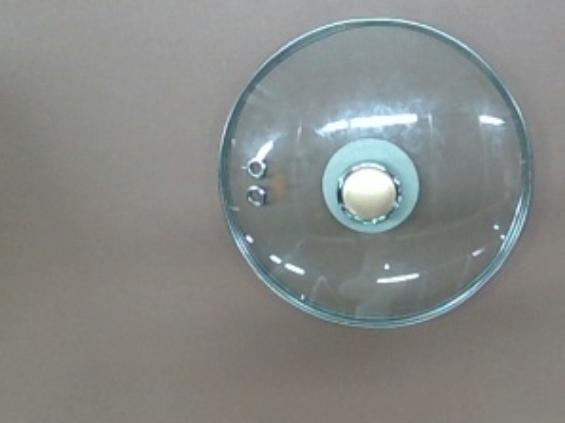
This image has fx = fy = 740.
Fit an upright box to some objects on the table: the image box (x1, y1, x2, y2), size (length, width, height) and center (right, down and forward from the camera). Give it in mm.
- clear glass lid: [220, 19, 531, 326], [231, 231, 39], [69, -21, 543] mm

